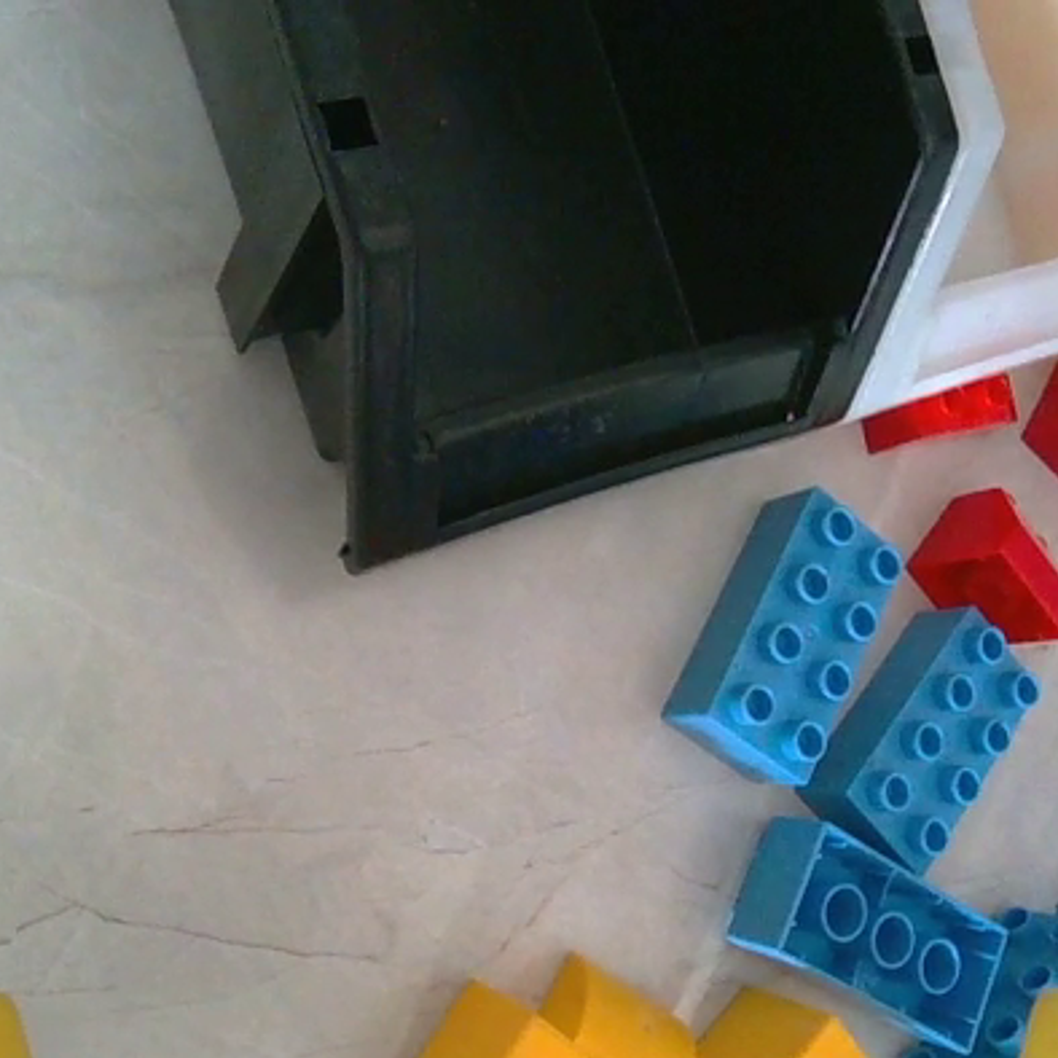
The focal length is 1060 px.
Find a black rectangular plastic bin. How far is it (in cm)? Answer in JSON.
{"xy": [565, 248], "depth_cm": 24.3}
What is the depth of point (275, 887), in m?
0.207
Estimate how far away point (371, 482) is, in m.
0.176
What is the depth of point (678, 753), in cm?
24.8
